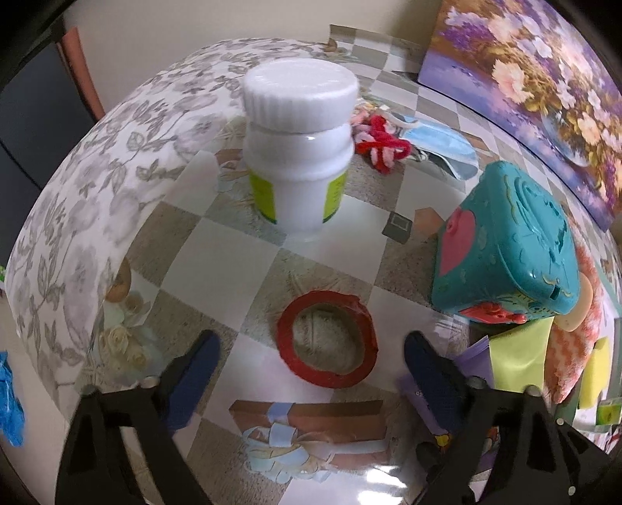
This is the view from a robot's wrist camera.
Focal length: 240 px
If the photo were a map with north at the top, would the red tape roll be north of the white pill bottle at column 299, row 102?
no
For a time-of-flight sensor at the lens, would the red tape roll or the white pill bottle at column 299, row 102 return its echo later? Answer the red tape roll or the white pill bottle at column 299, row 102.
the red tape roll
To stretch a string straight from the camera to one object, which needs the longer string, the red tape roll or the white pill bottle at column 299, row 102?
the red tape roll
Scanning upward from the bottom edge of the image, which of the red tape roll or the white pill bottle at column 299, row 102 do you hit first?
the red tape roll
